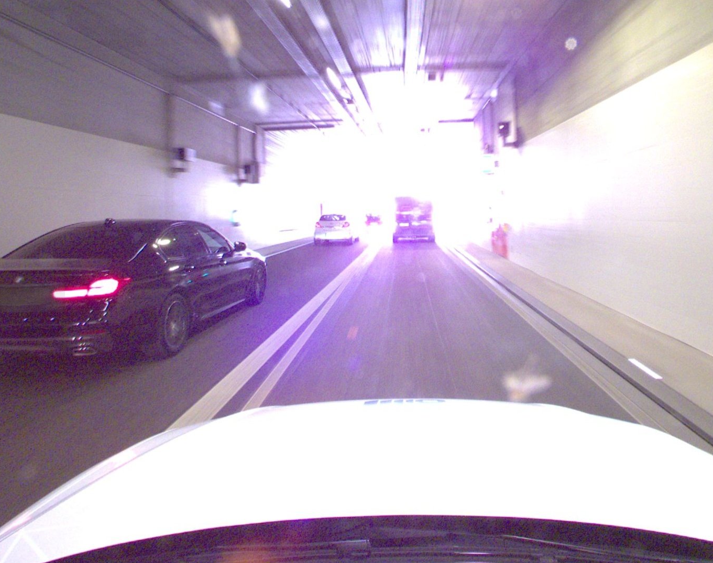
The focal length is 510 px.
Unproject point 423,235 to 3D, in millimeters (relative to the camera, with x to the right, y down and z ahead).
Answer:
(2997, -2093, 22636)

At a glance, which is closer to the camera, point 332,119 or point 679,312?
point 679,312

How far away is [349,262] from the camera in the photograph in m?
14.8

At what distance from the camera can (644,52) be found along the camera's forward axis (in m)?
5.48

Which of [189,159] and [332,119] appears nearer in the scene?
[189,159]

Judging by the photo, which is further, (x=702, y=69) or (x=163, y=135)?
(x=163, y=135)

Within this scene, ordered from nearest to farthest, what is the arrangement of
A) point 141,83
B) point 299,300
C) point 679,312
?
point 679,312, point 299,300, point 141,83

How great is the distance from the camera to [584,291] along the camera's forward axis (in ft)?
27.2

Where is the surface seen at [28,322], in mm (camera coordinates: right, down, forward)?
(-2494, 279, 4192)

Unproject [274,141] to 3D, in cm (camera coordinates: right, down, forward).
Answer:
(-368, -621, 2240)

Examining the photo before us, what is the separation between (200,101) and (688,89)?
13.3 metres

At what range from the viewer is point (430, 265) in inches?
532

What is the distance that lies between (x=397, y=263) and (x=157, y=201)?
6294mm

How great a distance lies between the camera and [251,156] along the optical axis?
19.5m

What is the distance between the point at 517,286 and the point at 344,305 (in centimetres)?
337

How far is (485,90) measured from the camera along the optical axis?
48.3 ft

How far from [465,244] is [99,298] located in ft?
55.9

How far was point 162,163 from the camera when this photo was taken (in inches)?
503

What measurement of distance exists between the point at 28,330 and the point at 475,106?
635 inches

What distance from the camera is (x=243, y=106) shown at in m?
16.4

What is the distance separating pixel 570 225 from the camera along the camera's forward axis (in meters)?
8.68

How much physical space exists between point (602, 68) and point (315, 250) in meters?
13.9

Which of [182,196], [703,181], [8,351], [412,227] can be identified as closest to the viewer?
[8,351]
